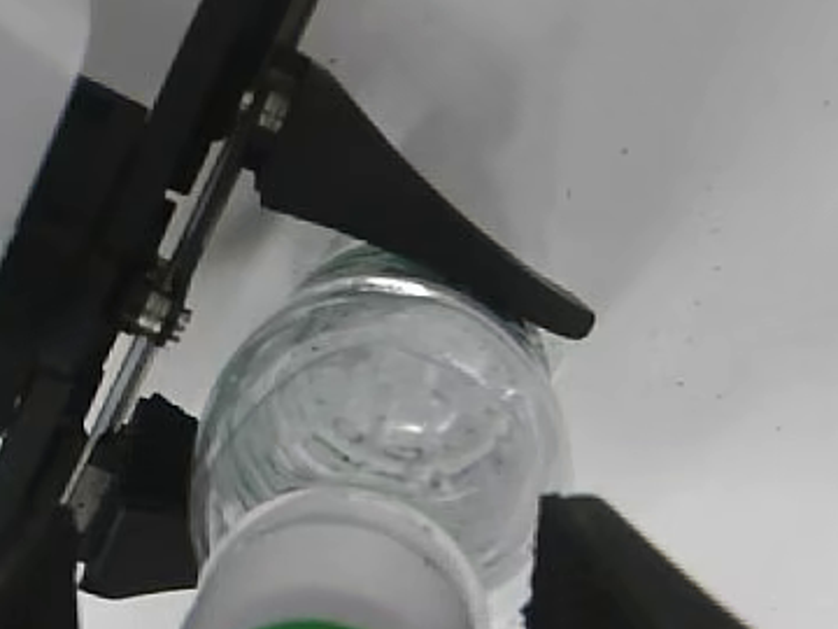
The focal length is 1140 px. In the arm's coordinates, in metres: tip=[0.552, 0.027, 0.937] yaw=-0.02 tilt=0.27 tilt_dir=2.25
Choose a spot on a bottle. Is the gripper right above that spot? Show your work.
Bottle: pixel (375, 460)
Spot straight below the gripper: (306, 585)
Gap right in the picture ≈ 0.003 m
Gap up in the picture ≈ 0.001 m
Picture right, in the arm's axes = (cos(yaw), sin(yaw)) = (cos(-0.02), sin(-0.02)) = (1.000, -0.020)
Picture up, in the arm's axes = (-sin(yaw), cos(yaw)) = (0.020, 1.000)
Move = gap right × picture right + gap up × picture up = 0.003 × (1.000, -0.020) + 0.001 × (0.020, 1.000) = (0.003, 0.001) m
Goal = tip + move = (0.552, 0.027) + (0.003, 0.001) = (0.555, 0.028) m
Length of the move = √(0.003² + 0.001²) = 0.003 m
Lined up (within 0.02 m)? 0.003 < 0.02, so yes
